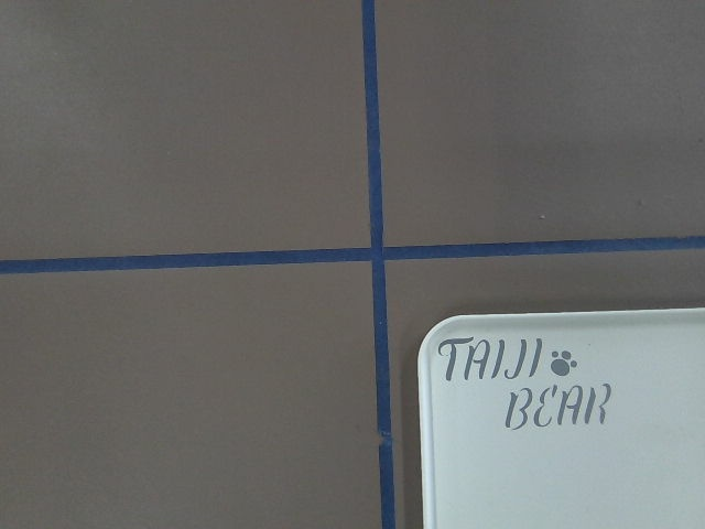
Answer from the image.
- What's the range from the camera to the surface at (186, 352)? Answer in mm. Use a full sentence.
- The range from the camera to the surface at (186, 352) is 379mm.
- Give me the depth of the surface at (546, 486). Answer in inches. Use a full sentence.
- The range from the camera to the surface at (546, 486) is 14.9in.
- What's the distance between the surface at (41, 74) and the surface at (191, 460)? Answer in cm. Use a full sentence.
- The surface at (41, 74) and the surface at (191, 460) are 31.4cm apart.
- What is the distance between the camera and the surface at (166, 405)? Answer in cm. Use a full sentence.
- The surface at (166, 405) lies at roughly 37.6cm from the camera.
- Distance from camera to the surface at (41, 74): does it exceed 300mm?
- Yep
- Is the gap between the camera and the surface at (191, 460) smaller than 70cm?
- Yep
